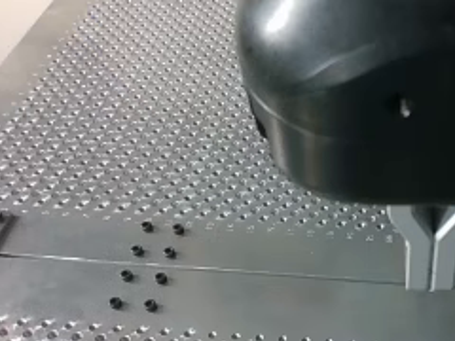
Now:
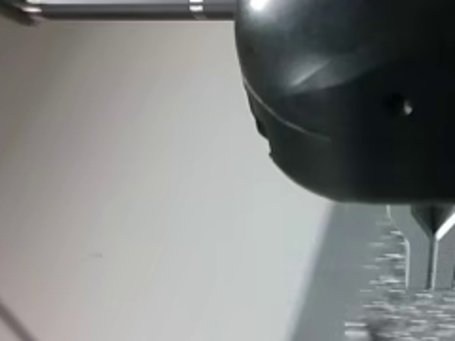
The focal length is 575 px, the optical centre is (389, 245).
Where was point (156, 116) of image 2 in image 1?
out of view
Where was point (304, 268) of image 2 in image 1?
out of view
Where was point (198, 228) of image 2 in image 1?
out of view
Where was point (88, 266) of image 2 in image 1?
out of view
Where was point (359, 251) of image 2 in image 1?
out of view
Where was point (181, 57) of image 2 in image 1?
out of view
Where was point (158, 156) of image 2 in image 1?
out of view
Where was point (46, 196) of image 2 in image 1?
out of view
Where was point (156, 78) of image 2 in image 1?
out of view
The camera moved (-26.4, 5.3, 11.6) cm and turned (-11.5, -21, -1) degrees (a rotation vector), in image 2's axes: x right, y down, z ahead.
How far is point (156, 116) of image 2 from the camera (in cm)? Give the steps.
Same point in image 1: out of view, so can't triangulate
Estimated depth ≈ 56.8 cm
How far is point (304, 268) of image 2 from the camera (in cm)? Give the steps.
Same point in image 1: out of view, so can't triangulate
Estimated depth ≈ 44.6 cm
